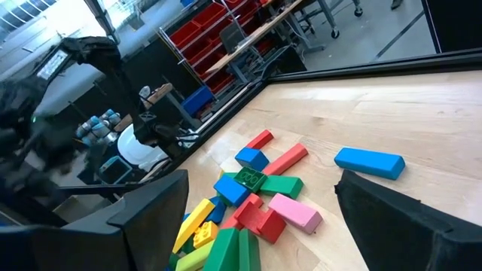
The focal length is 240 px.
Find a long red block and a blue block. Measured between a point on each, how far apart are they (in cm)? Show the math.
Long red block: at (287, 160), depth: about 37.9 cm
Blue block: at (379, 164), depth: about 26.3 cm
Gap across the image: about 7.9 cm
Depth gap = 37.9 - 26.3 = 11.6 cm
Total distance = sqrt(gap across the image^2 + depth gap^2) = sqrt(7.9^2 + 11.6^2) = 14.0 cm
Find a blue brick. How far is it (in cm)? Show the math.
Position in the image: (231, 190)
Opposite edges: (225, 197), (237, 182)
Size in pixels = sqrt((237 - 225)^2 + (197 - 182)^2) = 19 px
Physical size: about 2.9 cm
Distance from the camera = focal length * physical size / size in pixels = 240 * 2.9 / 19 = 36.6 cm
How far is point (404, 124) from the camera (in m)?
0.303
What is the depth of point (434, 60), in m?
0.336
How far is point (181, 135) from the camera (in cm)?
78.6
